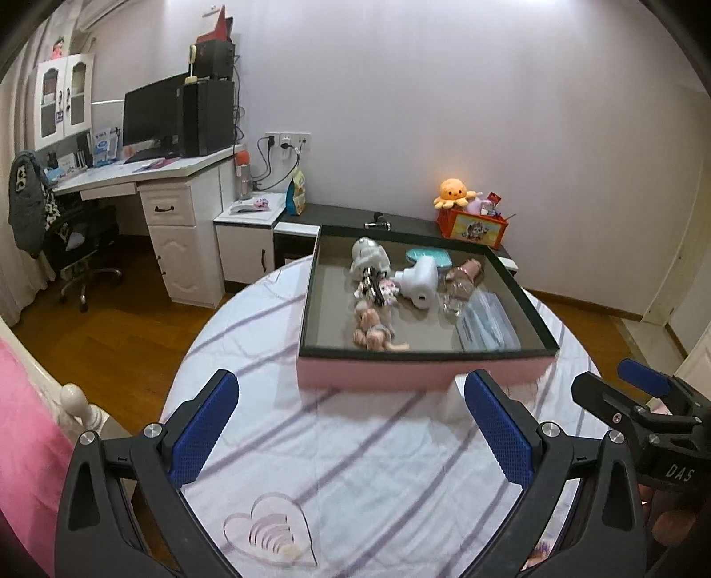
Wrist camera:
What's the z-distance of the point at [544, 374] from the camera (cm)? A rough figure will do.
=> Roughly 27 centimetres.
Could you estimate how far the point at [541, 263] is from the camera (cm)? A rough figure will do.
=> It's 150 centimetres away.
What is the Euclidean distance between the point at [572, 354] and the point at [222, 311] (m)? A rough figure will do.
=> Roughly 0.50 metres in a straight line.
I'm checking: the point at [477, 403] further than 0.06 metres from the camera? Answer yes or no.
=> yes
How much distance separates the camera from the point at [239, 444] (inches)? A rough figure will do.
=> I'd say 7 inches.
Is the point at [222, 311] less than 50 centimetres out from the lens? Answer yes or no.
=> yes
